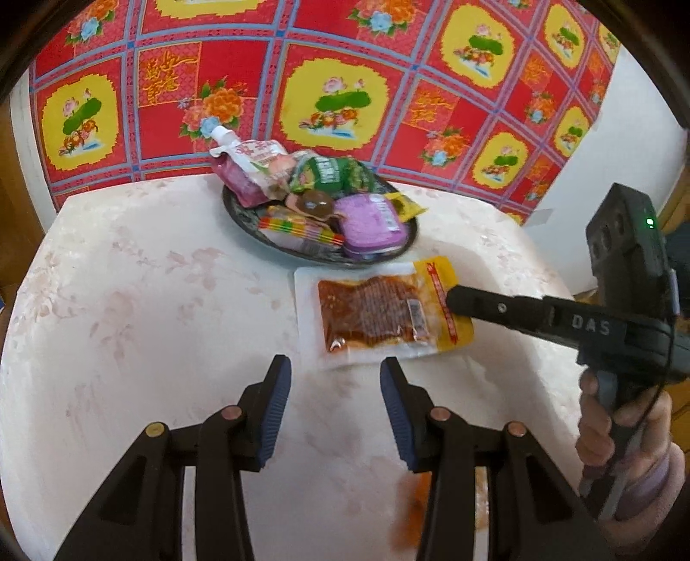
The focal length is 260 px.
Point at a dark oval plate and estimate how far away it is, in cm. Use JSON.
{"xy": [248, 215], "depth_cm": 19.4}
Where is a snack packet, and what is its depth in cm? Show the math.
Pixel: (374, 314)
Opposite edges: (297, 319), (445, 305)
Size in the image = √((445 - 297)² + (319 - 305)²) = 149 px
Physical size ≈ 9.8 cm
Distance from the camera = focal length · physical size / size in the image = 260 · 9.8 / 149 = 17.1 cm
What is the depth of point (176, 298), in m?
0.14
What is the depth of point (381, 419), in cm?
13.4
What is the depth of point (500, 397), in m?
0.16
